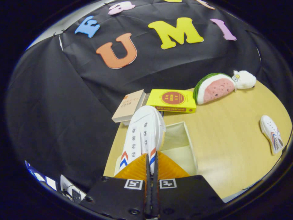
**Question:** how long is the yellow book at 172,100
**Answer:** 26.0 centimetres

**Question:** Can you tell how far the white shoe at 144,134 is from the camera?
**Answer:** 15.9 centimetres

